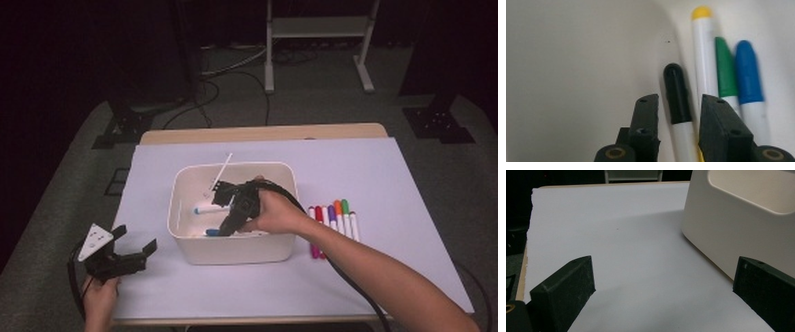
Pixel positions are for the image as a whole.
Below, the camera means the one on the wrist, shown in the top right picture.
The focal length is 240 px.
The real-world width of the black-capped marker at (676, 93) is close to 0.6 in.
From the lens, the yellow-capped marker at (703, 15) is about 7.5 in away.
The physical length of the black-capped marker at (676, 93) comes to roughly 1.8 in.
